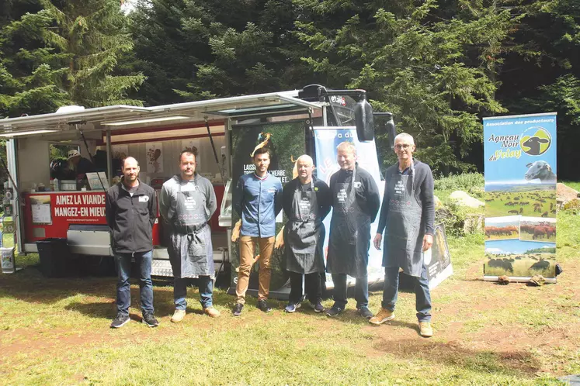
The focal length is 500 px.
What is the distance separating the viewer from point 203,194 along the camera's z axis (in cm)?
584

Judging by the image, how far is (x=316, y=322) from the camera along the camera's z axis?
546 cm

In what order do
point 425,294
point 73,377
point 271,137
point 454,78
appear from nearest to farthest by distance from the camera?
point 73,377 < point 425,294 < point 271,137 < point 454,78

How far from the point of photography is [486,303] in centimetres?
614

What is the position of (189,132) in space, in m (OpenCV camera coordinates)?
(-1.89, -1.13, 9.31)

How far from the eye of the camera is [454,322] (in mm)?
5418

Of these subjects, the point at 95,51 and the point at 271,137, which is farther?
the point at 95,51

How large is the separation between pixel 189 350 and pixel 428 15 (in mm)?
16180

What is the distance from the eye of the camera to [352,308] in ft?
19.6

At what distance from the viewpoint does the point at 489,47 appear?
18422 mm

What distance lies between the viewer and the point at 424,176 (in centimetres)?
509

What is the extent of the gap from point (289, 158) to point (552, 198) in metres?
3.80

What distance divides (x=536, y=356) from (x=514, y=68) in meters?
20.5

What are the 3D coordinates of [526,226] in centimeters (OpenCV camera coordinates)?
(343, 49, 720)

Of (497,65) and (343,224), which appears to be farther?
(497,65)

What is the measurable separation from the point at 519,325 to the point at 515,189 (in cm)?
255

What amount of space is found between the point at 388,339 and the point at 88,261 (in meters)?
6.00

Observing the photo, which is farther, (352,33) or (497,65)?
(497,65)

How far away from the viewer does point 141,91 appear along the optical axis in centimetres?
2122

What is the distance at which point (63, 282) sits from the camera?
26.8 feet

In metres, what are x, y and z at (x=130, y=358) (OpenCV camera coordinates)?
(-1.43, 1.49, 4.46)

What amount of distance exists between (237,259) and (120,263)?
5.05 feet

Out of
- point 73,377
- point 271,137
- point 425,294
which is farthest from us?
point 271,137
